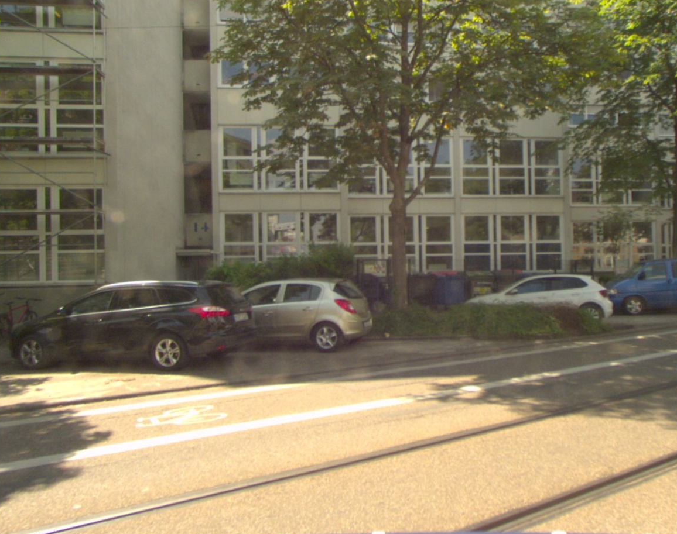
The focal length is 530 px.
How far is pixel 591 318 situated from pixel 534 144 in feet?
50.8

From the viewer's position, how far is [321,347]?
34.3ft

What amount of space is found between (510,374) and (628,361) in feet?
8.05

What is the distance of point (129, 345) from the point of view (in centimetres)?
905

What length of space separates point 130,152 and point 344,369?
11737 mm

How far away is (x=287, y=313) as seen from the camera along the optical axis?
10610mm

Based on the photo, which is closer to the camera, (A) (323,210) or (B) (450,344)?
(B) (450,344)

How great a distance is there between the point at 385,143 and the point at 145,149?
9.91 metres

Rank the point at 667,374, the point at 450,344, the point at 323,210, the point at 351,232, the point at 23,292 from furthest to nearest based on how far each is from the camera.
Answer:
the point at 351,232 → the point at 323,210 → the point at 23,292 → the point at 450,344 → the point at 667,374

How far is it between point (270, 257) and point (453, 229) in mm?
8808

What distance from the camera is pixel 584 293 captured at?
13.6m

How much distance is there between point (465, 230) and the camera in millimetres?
29676

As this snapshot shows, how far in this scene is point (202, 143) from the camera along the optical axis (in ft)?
78.7

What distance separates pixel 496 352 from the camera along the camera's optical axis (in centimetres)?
1038

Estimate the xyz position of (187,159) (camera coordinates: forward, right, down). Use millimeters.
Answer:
(23963, -6474, -4699)

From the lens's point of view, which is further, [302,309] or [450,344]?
[450,344]

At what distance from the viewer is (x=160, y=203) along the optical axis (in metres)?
20.4

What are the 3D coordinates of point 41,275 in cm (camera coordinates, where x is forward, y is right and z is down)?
(1618, -848, 25)

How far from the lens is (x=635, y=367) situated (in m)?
8.52

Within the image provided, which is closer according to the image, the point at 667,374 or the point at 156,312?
the point at 667,374

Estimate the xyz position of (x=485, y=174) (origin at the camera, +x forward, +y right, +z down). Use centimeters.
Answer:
(2975, 846, -528)

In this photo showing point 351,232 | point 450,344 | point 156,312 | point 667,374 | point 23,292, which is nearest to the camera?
point 667,374

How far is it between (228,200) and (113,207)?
7.40m
